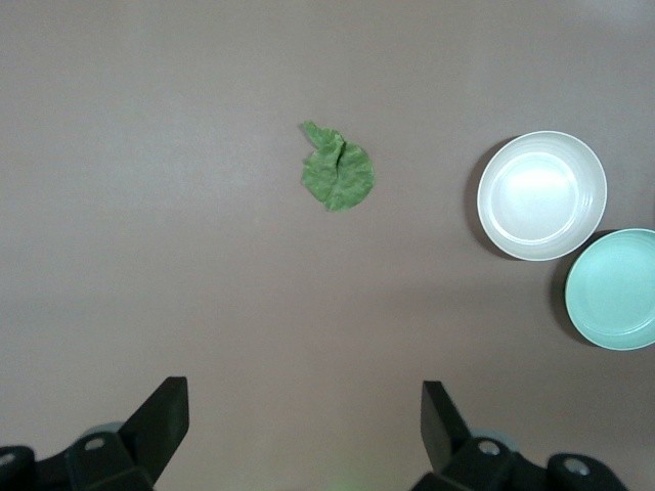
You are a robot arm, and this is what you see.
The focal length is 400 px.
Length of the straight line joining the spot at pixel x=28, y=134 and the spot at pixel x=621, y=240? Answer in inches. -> 37.5in
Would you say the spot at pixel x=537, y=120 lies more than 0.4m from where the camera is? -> yes
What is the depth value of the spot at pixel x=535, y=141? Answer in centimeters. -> 60.0cm
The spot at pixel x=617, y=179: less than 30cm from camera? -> no
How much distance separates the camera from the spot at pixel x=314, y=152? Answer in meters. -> 0.618m
